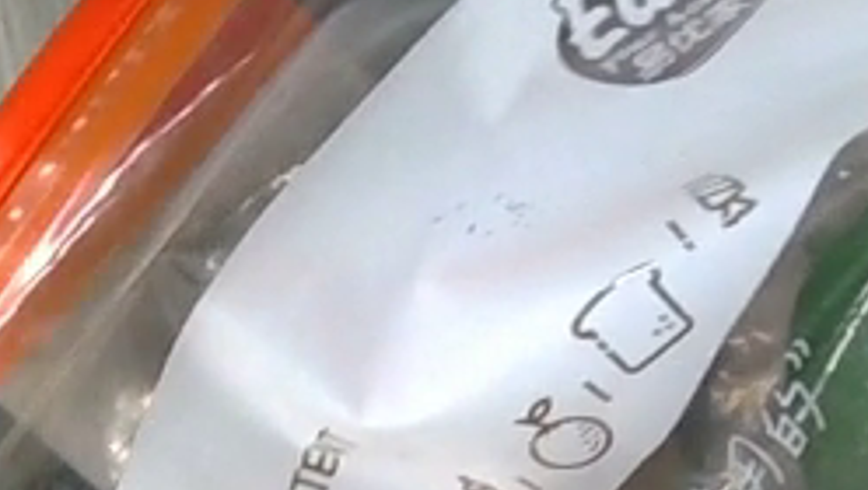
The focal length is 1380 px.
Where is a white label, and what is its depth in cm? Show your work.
Location: (467, 323)
Endpoints: (337, 135), (670, 429)
Size in the image = √((670 − 337)² + (429 − 135)²) = 444 px
Actual size ≈ 4.6 cm
Distance = focal length × actual size ÷ size in the image = 1380 × 4.6 ÷ 444 = 14.3 cm
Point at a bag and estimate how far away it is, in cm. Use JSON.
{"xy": [645, 134], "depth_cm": 14.3}
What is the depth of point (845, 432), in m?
0.14
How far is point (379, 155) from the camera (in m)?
0.14
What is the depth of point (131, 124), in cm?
12.2
